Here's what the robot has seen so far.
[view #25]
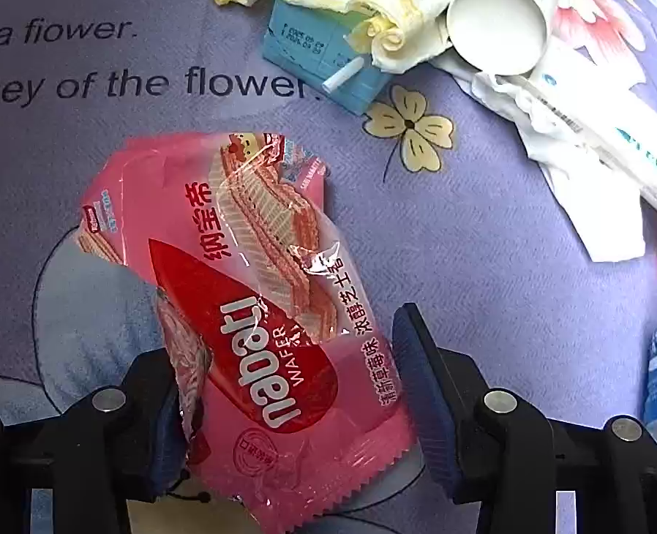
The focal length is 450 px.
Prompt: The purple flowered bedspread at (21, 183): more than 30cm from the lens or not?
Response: no

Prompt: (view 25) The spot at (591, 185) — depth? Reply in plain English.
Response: 17.6cm, roughly.

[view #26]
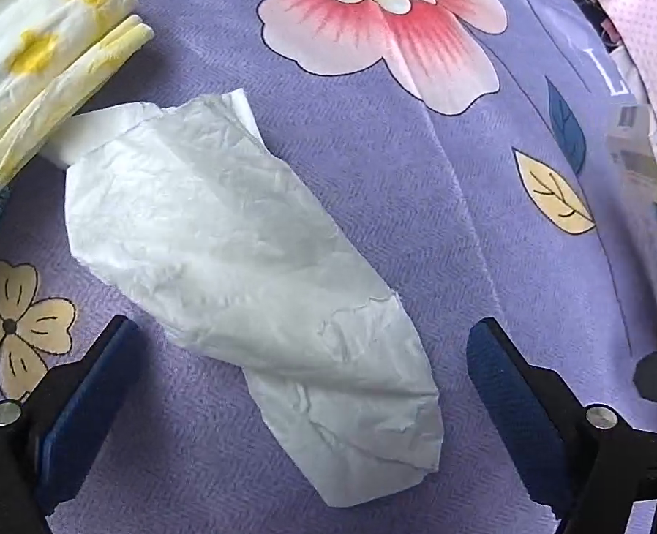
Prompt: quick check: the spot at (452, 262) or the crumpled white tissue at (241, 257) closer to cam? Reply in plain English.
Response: Should be the crumpled white tissue at (241, 257).

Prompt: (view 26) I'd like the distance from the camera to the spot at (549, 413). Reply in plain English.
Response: Its depth is about 7.8cm.

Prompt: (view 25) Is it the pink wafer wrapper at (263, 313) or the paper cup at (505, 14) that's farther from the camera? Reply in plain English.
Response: I'd go with the paper cup.

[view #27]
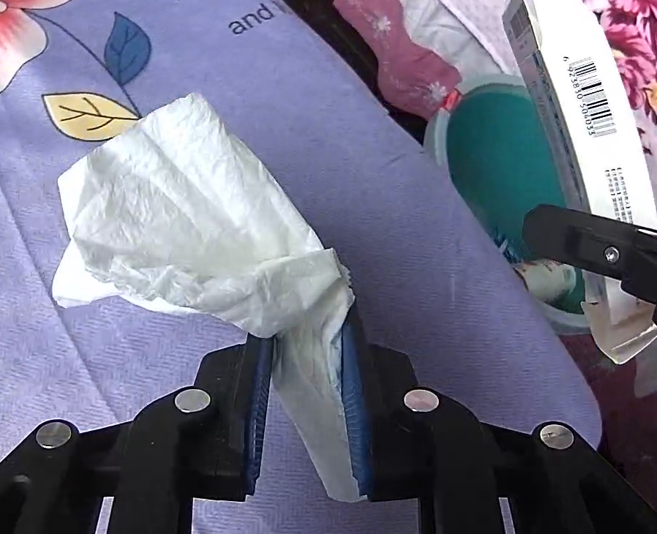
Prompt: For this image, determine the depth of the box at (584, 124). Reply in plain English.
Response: Looks like 12.0cm.

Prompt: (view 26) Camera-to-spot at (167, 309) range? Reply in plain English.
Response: Its depth is about 9.7cm.

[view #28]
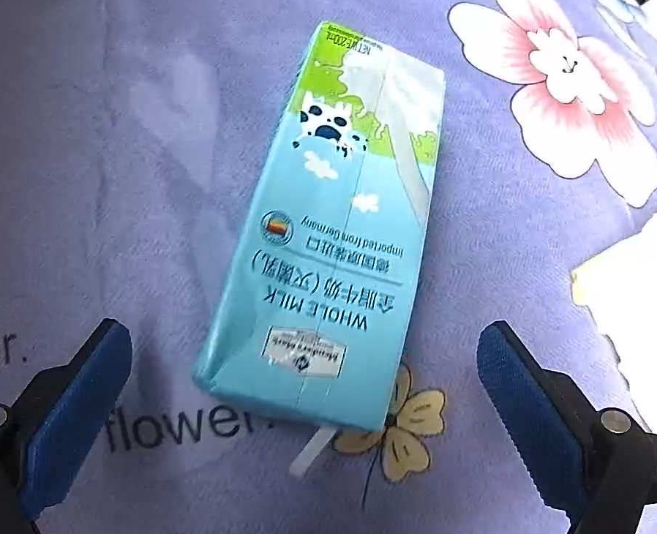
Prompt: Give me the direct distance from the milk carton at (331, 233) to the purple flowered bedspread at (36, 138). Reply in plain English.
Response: 11.7cm

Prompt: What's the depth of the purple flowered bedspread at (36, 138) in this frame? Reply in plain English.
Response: About 13.7cm.

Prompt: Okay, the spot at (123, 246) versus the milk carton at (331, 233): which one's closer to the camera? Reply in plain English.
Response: It looks like the milk carton at (331, 233) is nearer.

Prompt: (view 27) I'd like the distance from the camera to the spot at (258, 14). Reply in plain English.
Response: I'd estimate 23.5cm.

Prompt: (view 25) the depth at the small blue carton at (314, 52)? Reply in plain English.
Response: Estimated at 14.6cm.

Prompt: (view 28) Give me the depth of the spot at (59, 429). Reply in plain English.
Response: That's 7.2cm.

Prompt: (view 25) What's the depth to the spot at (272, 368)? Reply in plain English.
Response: 10.2cm from the camera.

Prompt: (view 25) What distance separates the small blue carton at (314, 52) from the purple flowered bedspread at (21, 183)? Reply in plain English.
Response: ~11.4cm

